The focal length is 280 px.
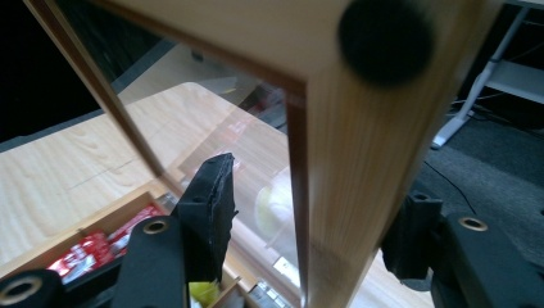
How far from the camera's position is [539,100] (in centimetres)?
136.3

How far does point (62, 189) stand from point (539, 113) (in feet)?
7.203

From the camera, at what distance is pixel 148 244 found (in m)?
0.061

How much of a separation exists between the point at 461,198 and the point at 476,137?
0.532 m

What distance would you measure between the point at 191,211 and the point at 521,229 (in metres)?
1.491

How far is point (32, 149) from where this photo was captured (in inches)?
17.40

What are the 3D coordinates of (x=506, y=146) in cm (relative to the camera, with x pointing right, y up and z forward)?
(127.3, 3.7, 150.1)

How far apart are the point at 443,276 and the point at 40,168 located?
0.517m

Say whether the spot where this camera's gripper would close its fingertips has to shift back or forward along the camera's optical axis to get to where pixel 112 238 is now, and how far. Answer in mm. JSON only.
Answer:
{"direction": "forward", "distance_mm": 159}

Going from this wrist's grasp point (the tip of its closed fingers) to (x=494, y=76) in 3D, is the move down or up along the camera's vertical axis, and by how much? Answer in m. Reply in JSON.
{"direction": "up", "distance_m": 0.416}

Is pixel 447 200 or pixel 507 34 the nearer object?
pixel 447 200

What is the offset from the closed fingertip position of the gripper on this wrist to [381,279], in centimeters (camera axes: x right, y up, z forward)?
(11.2, -13.1, 19.2)

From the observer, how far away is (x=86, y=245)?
0.824ft

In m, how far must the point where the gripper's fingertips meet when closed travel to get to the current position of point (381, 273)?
0.260

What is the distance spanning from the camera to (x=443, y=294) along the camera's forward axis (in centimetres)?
6.4

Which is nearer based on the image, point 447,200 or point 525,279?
point 525,279

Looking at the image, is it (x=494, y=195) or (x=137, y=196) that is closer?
(x=137, y=196)

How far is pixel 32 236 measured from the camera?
1.076 feet

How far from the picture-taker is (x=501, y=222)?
1.132m

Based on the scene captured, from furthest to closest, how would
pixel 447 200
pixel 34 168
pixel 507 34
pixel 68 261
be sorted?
pixel 507 34, pixel 447 200, pixel 34 168, pixel 68 261

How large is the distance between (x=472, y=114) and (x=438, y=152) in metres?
0.472

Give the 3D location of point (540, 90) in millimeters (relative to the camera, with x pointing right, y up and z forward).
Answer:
(1321, 311, 1362)

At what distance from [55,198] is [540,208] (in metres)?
1.673

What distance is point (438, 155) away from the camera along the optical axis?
56.35 inches

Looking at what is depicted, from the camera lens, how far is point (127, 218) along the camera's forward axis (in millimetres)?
285

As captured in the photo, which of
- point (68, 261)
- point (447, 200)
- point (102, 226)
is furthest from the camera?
point (447, 200)

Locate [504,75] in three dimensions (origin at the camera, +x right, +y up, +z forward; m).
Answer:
(1.215, 0.410, 1.441)
